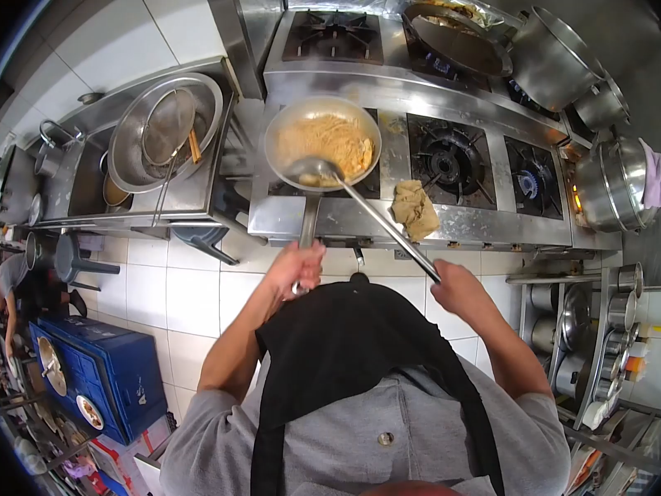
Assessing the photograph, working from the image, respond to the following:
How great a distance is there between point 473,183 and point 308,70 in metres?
0.612

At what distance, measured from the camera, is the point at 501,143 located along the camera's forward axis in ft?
2.327

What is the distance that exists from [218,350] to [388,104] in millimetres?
813

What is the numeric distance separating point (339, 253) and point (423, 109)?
90.1cm

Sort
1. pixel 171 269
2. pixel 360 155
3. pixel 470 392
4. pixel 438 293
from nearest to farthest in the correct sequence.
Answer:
pixel 470 392 → pixel 438 293 → pixel 360 155 → pixel 171 269

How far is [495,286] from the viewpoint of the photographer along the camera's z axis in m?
1.477

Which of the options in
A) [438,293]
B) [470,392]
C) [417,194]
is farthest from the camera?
[417,194]

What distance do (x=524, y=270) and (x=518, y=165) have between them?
112.9 centimetres

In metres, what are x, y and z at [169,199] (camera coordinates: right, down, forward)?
(-0.444, -0.130, 0.584)

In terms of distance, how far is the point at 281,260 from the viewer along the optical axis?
0.432 m

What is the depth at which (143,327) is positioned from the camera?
130.1 centimetres

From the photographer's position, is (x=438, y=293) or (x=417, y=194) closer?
(x=438, y=293)

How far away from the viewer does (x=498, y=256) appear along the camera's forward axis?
4.823ft

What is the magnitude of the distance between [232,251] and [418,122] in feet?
3.775

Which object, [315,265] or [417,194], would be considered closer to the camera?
[315,265]

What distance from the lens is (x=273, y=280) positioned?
0.427 metres

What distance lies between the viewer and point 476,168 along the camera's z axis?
69.3cm

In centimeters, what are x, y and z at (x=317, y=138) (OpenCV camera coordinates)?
(-3.6, -27.6, 60.0)

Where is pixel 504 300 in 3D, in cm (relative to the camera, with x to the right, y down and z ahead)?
(122.3, 37.9, 146.2)

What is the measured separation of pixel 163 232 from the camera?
4.244 feet

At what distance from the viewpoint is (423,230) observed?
63.3cm

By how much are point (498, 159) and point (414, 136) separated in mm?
325

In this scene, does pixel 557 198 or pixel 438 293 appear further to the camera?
pixel 557 198
